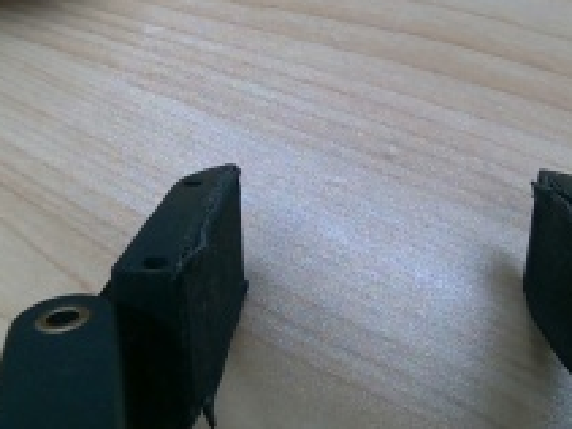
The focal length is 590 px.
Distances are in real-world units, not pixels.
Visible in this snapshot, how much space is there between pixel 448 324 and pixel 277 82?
6.3cm

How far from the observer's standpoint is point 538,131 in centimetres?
11.9

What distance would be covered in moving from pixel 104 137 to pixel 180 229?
61mm

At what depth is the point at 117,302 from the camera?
6.6 centimetres

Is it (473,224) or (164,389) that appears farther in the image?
(473,224)

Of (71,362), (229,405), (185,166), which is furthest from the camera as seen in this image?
(185,166)

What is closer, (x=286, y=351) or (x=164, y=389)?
(x=164, y=389)

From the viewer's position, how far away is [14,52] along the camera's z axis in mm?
139

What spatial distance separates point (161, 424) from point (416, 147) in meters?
0.07

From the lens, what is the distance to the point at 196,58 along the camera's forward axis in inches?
5.30

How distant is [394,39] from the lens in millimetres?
134

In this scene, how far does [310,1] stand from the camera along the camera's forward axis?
0.462 feet

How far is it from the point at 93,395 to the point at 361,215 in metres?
0.07

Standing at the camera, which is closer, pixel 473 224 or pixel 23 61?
pixel 473 224

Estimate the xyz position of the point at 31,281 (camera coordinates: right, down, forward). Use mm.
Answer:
(-46, 12, 111)

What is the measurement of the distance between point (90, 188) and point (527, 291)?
0.09m

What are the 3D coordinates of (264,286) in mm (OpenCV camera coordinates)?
(-4, 13, 108)

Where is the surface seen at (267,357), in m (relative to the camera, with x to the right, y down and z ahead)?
(-0.003, 0.024, 0.102)

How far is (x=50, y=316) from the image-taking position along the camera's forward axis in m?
0.07

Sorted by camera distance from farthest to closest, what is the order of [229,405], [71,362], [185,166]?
1. [185,166]
2. [229,405]
3. [71,362]

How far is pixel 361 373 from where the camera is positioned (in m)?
0.10

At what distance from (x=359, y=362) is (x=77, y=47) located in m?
0.10

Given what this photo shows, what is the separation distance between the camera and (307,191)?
11.6 centimetres
